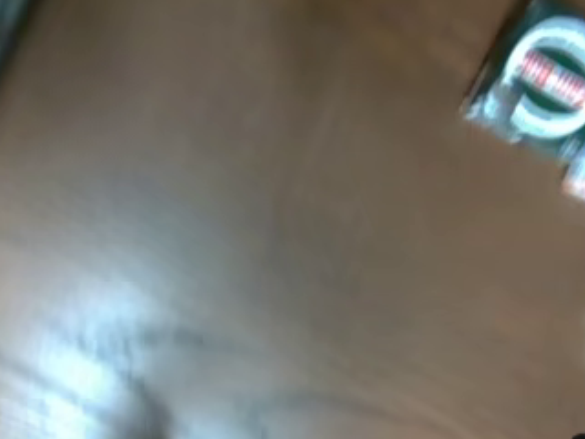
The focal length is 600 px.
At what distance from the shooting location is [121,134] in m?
0.322

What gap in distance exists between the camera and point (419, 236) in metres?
0.342

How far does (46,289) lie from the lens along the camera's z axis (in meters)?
0.327

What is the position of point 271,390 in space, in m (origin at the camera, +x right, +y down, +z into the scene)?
(-0.013, 0.101, 0.345)

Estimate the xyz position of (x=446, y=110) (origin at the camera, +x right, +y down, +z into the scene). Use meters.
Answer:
(0.084, -0.059, 0.335)

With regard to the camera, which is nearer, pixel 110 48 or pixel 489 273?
pixel 110 48

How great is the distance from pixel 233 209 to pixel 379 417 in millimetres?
153

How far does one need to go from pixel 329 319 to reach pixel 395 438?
0.283 feet

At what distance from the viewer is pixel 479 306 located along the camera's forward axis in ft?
1.147

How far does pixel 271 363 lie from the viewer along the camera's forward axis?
1.125 feet

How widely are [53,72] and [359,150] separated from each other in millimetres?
169

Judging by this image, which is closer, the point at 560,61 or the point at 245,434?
the point at 560,61

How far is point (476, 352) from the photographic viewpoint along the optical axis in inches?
13.88

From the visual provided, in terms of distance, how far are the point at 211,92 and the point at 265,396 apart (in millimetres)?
176

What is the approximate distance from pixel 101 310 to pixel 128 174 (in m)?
0.079

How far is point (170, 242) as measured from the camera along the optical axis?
0.330 meters

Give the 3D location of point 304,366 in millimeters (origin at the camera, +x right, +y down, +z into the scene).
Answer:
(7, 87, 345)

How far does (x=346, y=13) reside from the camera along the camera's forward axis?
32.5cm

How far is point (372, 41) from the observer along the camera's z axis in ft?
1.076

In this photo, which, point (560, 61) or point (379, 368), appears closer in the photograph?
point (560, 61)

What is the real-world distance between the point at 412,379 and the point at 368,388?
0.088 feet
